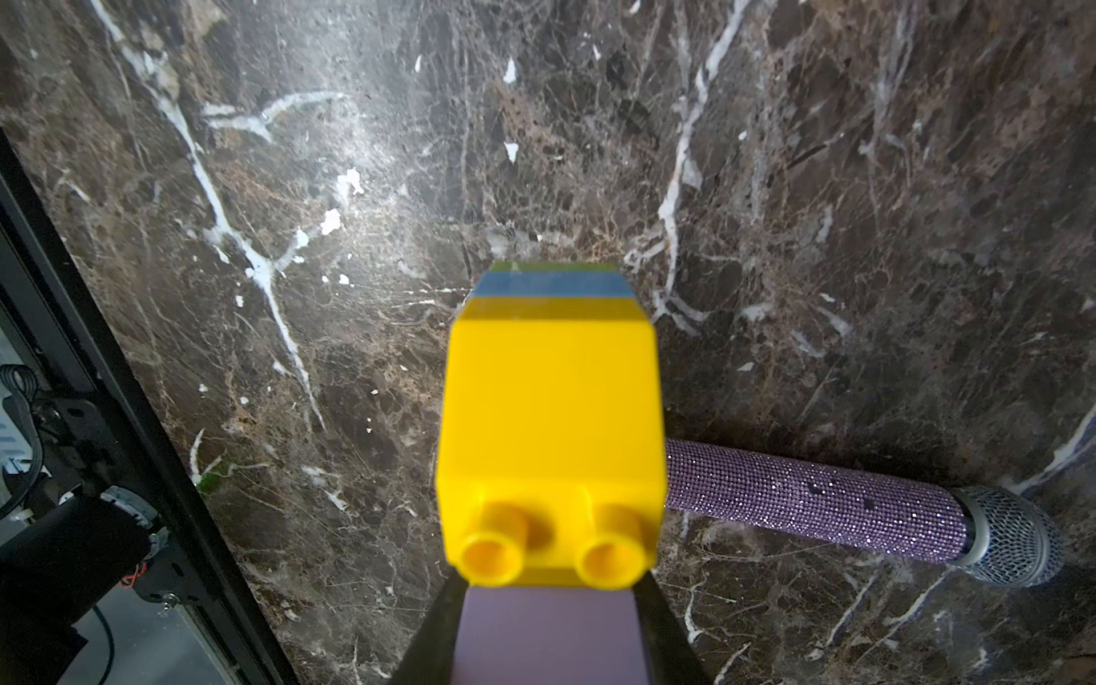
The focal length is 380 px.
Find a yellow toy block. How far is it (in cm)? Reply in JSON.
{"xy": [553, 446], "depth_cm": 5.2}
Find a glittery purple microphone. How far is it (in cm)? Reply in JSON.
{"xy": [979, 529], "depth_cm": 20.4}
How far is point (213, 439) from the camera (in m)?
0.269
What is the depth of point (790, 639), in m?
0.317
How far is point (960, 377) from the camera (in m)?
0.210
